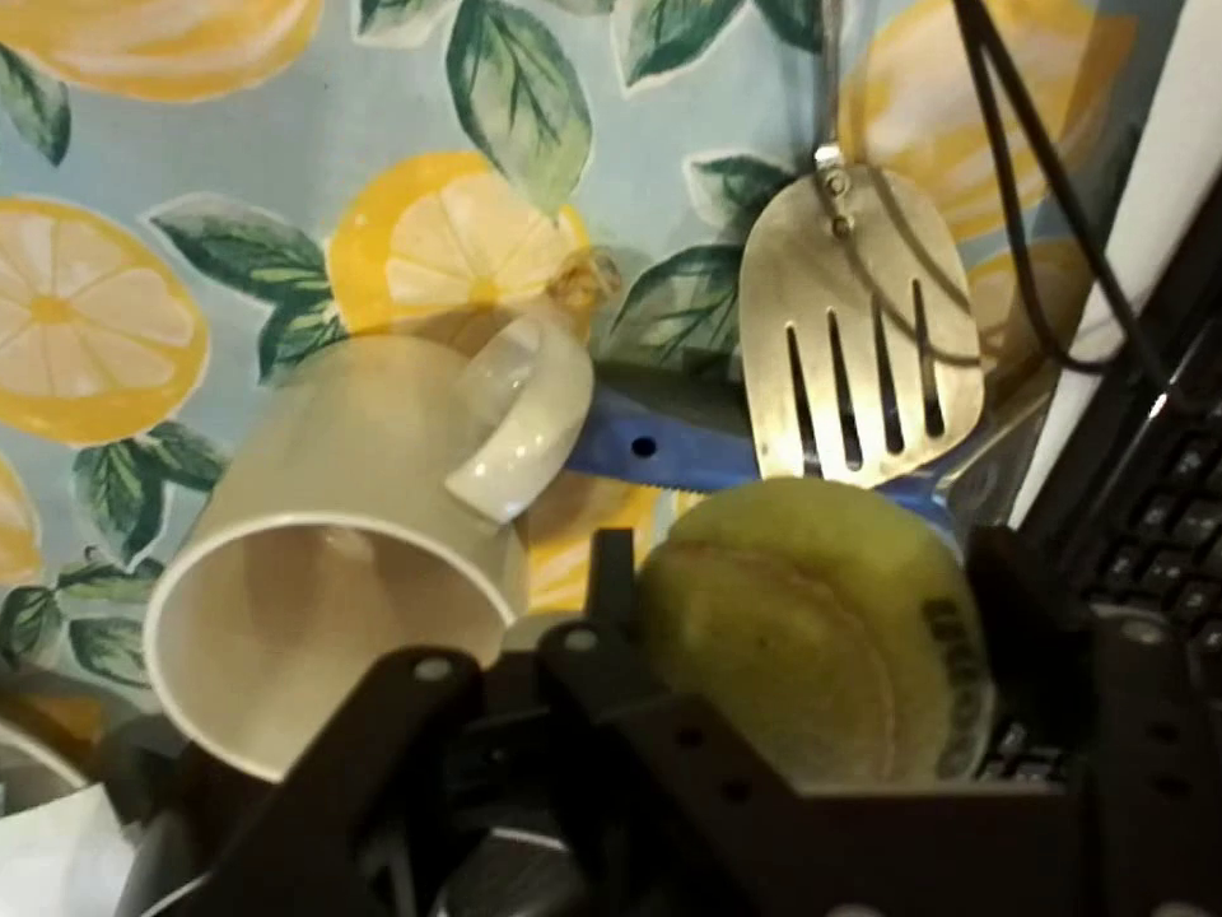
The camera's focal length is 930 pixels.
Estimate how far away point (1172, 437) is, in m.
0.275
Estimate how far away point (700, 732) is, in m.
0.096
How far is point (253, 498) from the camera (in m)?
0.196
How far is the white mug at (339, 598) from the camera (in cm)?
23.2
